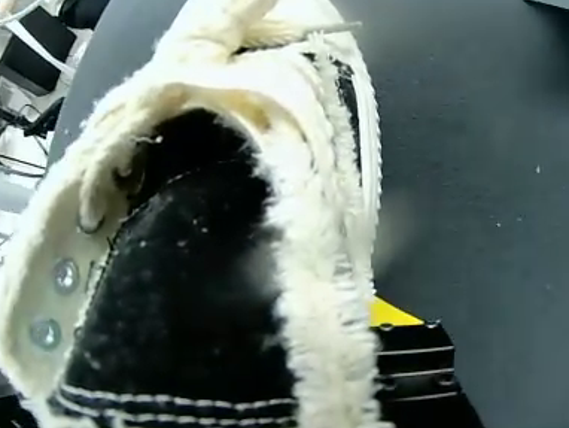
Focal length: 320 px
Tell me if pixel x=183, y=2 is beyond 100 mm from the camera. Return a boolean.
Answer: True
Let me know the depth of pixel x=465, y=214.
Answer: 126 mm.
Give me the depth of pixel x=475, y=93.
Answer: 129 mm.
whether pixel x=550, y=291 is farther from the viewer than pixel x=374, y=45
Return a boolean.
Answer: False
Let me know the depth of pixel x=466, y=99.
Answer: 130 mm.
